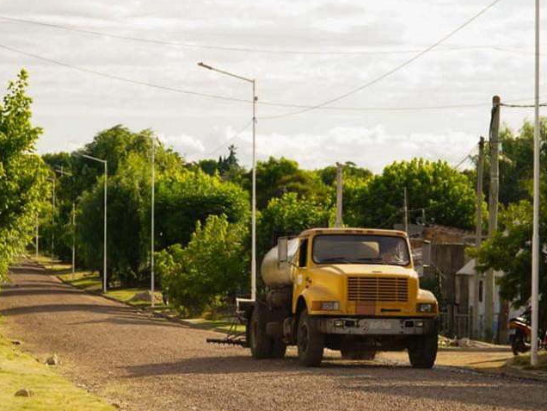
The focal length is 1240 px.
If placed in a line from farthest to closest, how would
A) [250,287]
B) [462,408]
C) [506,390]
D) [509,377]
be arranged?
1. [250,287]
2. [509,377]
3. [506,390]
4. [462,408]

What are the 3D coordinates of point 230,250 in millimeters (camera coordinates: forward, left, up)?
(62675, 2156, -2267)

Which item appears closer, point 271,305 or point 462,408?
point 462,408

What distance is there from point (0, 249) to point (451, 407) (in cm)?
2504

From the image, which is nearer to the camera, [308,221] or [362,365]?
[362,365]

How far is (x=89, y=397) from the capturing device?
19146 mm

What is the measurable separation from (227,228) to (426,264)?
43528mm

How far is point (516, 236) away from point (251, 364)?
8.51m

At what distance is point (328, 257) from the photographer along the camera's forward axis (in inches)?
1058

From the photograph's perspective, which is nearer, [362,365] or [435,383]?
[435,383]

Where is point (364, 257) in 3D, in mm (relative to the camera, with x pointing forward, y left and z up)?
(26832, -1974, -1123)

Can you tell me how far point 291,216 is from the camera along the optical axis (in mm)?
71061

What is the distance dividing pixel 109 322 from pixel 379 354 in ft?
60.0

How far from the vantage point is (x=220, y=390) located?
2036 centimetres

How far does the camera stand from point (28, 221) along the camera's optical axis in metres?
39.0

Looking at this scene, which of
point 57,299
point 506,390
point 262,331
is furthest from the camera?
point 57,299

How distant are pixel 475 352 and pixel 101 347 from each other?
11.4 meters

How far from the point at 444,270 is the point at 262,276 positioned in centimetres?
2934

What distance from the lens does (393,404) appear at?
57.7 feet

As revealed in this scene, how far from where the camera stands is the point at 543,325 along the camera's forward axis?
108 ft

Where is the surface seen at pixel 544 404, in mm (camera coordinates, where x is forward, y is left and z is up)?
(17746, -3919, -2871)

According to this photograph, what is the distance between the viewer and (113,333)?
41.6 m

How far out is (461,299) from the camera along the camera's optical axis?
58.7m
